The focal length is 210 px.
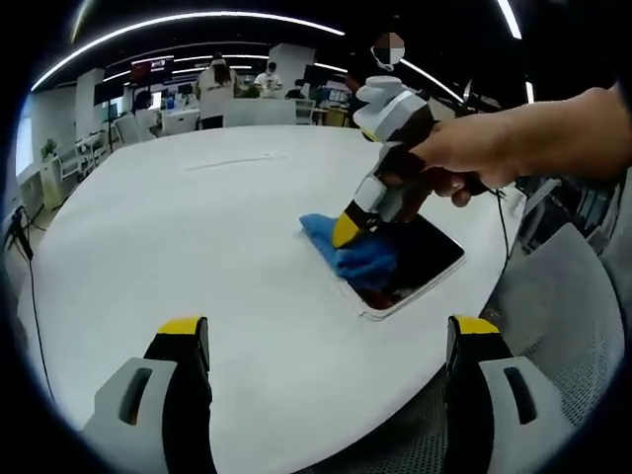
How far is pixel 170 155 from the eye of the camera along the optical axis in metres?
0.557

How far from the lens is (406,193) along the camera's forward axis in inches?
7.36

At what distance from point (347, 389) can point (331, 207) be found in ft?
0.966

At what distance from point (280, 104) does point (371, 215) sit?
48.94 inches

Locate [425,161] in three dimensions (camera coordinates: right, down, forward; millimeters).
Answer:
(82, -58, 150)

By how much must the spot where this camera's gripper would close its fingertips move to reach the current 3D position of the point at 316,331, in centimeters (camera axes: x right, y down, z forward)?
(-0.5, 4.2, 5.6)

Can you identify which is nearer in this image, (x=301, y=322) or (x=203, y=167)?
(x=301, y=322)

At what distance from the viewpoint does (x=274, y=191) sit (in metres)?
0.402

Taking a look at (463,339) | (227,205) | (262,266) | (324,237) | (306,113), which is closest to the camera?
(463,339)

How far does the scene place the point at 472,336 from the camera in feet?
0.235

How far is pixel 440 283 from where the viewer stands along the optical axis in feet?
0.822

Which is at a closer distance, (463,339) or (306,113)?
(463,339)

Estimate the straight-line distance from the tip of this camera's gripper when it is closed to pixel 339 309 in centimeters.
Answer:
8.7

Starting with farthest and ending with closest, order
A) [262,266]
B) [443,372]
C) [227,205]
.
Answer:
[227,205] → [262,266] → [443,372]

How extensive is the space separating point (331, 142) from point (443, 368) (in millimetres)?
901

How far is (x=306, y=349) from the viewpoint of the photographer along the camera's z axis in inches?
6.44

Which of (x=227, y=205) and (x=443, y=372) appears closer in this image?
(x=443, y=372)

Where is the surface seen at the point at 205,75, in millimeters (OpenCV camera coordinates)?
(-1281, -1691, 1492)

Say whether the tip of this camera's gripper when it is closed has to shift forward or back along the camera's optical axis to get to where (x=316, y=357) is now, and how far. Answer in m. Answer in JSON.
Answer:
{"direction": "forward", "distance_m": 0.034}

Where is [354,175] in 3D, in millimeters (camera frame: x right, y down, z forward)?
(79, -155, 548)

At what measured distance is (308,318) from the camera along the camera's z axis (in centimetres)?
19.1

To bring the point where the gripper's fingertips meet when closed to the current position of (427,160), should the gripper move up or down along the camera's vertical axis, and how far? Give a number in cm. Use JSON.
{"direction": "up", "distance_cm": 10.9}

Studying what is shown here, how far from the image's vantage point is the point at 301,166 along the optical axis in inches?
21.69

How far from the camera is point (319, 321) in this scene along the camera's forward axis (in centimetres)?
18.9

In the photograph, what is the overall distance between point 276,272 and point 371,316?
0.117 metres

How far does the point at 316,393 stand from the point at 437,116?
5.568 ft

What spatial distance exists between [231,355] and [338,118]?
13.420ft
